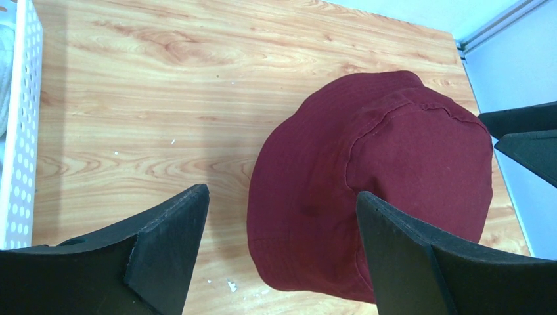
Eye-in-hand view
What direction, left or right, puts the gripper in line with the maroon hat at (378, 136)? Right
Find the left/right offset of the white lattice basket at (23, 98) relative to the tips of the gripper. 241 millimeters to the left
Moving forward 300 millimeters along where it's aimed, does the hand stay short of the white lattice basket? No
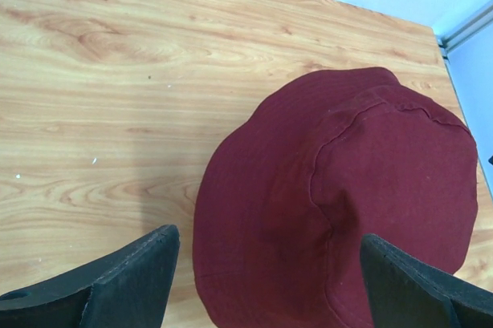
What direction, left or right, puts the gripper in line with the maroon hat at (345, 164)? Right
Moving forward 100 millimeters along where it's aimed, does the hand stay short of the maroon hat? No
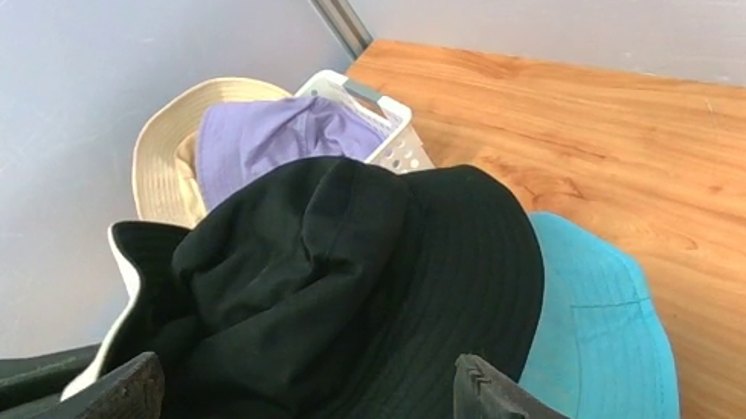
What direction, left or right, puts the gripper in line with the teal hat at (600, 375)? Right
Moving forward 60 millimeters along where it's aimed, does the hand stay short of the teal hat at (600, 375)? Yes
